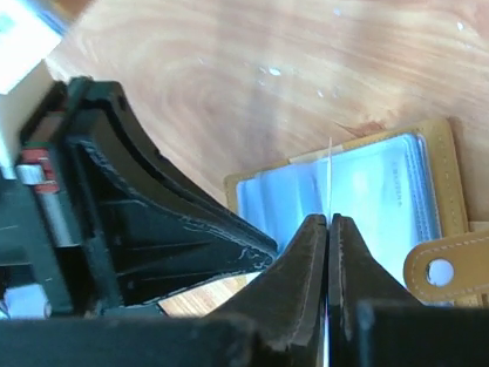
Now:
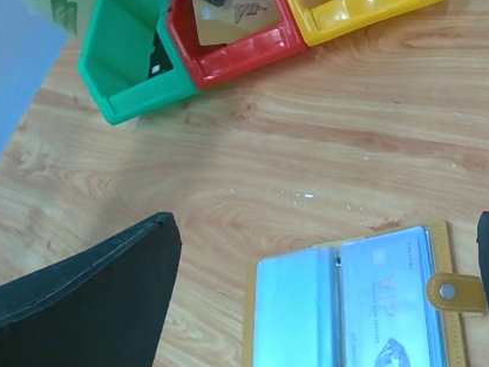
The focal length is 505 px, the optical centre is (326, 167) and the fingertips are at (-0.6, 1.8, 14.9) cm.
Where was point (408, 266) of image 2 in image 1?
[396, 200]
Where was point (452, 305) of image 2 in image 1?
[448, 292]
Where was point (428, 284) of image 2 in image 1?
[409, 264]
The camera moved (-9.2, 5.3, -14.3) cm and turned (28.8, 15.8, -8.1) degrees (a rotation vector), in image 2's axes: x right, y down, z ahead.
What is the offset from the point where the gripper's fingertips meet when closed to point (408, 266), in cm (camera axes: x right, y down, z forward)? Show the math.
In image 1: (396, 200)
Lens distortion: small
Corrected for the turn = (396, 200) rotated by (-28.8, -15.8, 8.1) degrees = (226, 492)
Shift in y = 492 - 266 = 226 px
Pixels from centre = 492 - 167 = 325 px
Depth = (focal length * move down - pixels from centre * move ahead) / shift = (505 * 5.3 - 325 * (-14.3)) / 226 = (2676.5 - (-4647.5)) / 226 = 7324 / 226 = 32.4 cm
Right of the camera = (x - centre x) * depth / focal length = (408 - 326) * 32.4 / 505 = 5.3 cm
Down from the camera = (y - centre y) * depth / focal length = (266 - 167) * 32.4 / 505 = 6.4 cm
From the fingertips = (right, down, depth) - fingertips = (5.3, 6.4, 32.4) - (-0.6, 1.8, 14.9) = (5.9, 4.6, 17.5) cm
Between the fingers? no
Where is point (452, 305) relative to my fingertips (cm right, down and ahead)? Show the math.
In image 1: (448, 292)
Lens distortion: small
Corrected for the turn = (448, 292) rotated by (-28.8, -15.8, 8.1) degrees = (273, 636)
Shift in y = 636 - 305 = 331 px
Pixels from centre = 636 - 167 = 469 px
Depth = (focal length * move down - pixels from centre * move ahead) / shift = (505 * 5.3 - 469 * (-14.3)) / 331 = (2676.5 - (-6706.7)) / 331 = 9383.2 / 331 = 28.3 cm
Right of the camera = (x - centre x) * depth / focal length = (452 - 326) * 28.3 / 505 = 7.1 cm
Down from the camera = (y - centre y) * depth / focal length = (305 - 167) * 28.3 / 505 = 7.7 cm
From the fingertips = (right, down, depth) - fingertips = (7.1, 7.7, 28.3) - (-0.6, 1.8, 14.9) = (7.7, 5.9, 13.4) cm
Between the fingers? no
